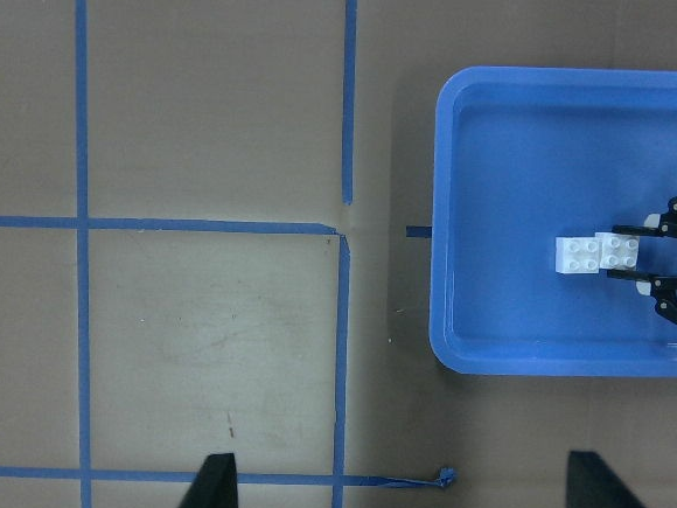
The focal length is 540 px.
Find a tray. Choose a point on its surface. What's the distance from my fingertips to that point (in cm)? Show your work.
Where the fingertips would meet: pixel (404, 458), depth ≈ 16.0 cm
Tray: pixel (548, 153), depth ≈ 49.4 cm
Ahead = object depth - fingertip depth = 49.4 - 16.0 = 33.4 cm
Right of the fingertips ≈ 15.7 cm
Down from the fingertips ≈ -15.8 cm
Straight-line distance = √(ahead² + right² + down²) = √(33.4² + 15.7² + (-15.8)²) = 40.1 cm
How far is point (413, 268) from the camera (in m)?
0.50
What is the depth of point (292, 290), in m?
0.50
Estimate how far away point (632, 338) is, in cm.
50.8
